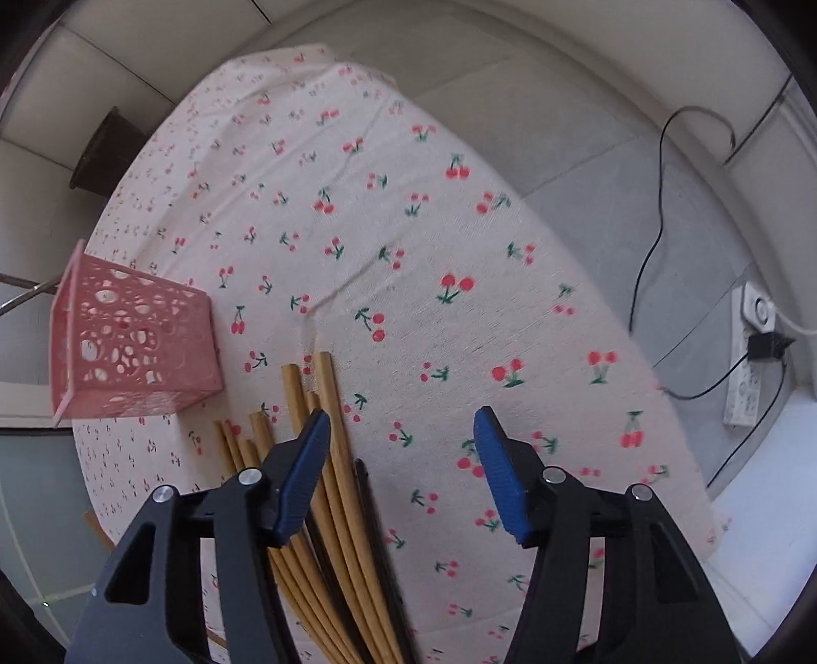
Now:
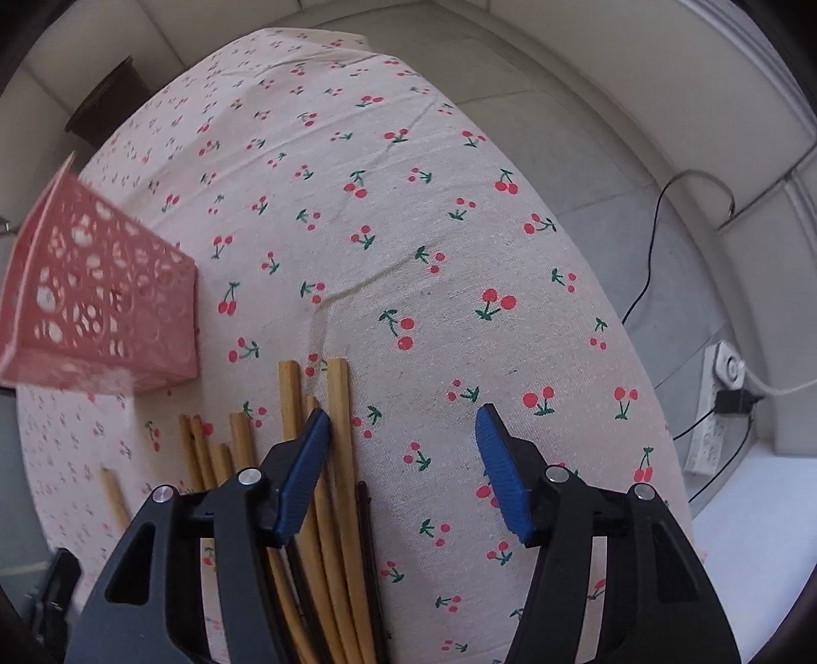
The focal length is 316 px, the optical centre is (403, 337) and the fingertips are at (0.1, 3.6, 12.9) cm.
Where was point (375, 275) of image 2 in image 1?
[347, 280]
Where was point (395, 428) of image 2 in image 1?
[379, 410]
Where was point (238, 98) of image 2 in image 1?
[216, 138]
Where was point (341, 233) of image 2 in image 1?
[316, 248]
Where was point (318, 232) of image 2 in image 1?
[298, 250]
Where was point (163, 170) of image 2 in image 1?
[166, 217]
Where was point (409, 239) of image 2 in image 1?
[372, 242]
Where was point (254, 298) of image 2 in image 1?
[257, 316]
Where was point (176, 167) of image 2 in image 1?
[177, 212]
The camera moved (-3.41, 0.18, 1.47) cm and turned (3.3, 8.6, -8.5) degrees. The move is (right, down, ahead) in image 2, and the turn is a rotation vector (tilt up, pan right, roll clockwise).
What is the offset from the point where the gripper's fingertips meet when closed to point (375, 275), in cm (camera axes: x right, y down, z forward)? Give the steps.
Match in image 1: (347, 280)
Lens distortion: small
Corrected for the turn = (347, 280) rotated by (-3.3, -8.6, 8.5) degrees = (305, 285)
Shift in x = 305 − 375 = -70 px
Pixels from centre = 305 − 403 = -98 px
Depth = (focal length × move right − pixels from centre × move ahead) ÷ shift = (316 × (-3.41) − (-98) × 1.47) ÷ (-70) = (-1077.56 − (-144.06)) ÷ (-70) = -933.5 ÷ (-70) = 13.3 cm
Right of the camera = (x − centre x) × depth ÷ focal length = (375 − 403) × 13.3 ÷ 316 = -1.2 cm
Down from the camera = (y − centre y) × depth ÷ focal length = (275 − 337) × 13.3 ÷ 316 = -2.6 cm
From the fingertips = (right, down, depth) − fingertips = (-1.2, -2.6, 13.3) − (0.1, 3.6, 12.9) = (-1.3, -6.2, 0.4) cm
Between the fingers? no
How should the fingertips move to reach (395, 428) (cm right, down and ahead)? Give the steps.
Match in image 1: (379, 410)
Lens distortion: small
Corrected for the turn = (379, 410) rotated by (-3.3, -8.6, 8.5) degrees = (317, 423)
Shift in x = 317 − 395 = -78 px
Pixels from centre = 317 − 403 = -86 px
Depth = (focal length × move right − pixels from centre × move ahead) ÷ shift = (316 × (-3.41) − (-86) × 1.47) ÷ (-78) = (-1077.56 − (-126.42)) ÷ (-78) = -951.14 ÷ (-78) = 12.2 cm
Right of the camera = (x − centre x) × depth ÷ focal length = (395 − 403) × 12.2 ÷ 316 = -0.3 cm
Down from the camera = (y − centre y) × depth ÷ focal length = (428 − 337) × 12.2 ÷ 316 = 3.5 cm
From the fingertips = (right, down, depth) − fingertips = (-0.3, 3.5, 12.2) − (0.1, 3.6, 12.9) = (-0.4, -0.1, -0.7) cm
Between the fingers? yes
